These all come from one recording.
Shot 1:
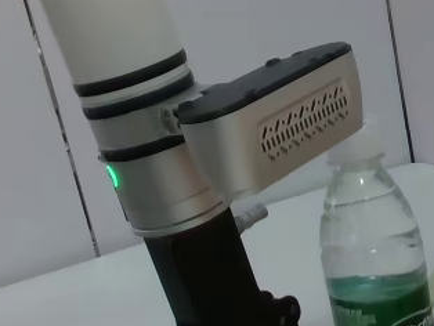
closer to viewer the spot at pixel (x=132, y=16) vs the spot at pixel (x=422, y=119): the spot at pixel (x=132, y=16)
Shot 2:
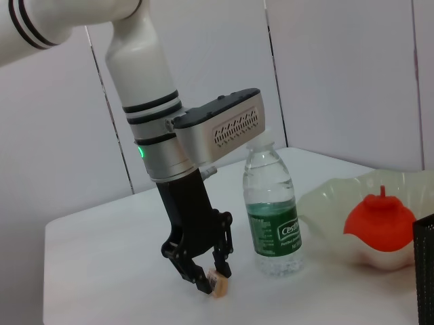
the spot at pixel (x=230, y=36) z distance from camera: 94.4 centimeters
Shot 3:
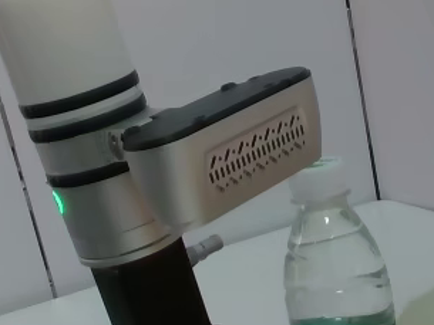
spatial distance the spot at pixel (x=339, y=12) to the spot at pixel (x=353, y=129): 13.7 centimeters
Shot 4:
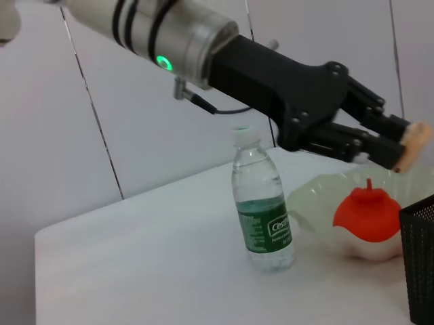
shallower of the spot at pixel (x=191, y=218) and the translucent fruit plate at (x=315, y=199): the translucent fruit plate at (x=315, y=199)
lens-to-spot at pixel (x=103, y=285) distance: 56.5 centimeters
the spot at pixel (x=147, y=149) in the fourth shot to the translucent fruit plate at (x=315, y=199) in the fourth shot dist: 47.1 centimeters
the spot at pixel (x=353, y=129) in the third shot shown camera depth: 102.8 centimeters
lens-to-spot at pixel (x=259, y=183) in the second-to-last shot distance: 38.4 centimeters
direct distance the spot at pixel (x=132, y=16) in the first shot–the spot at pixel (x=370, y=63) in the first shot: 65.5 centimeters
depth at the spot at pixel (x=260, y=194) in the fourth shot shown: 47.2 centimeters
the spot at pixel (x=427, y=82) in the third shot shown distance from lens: 90.9 centimeters
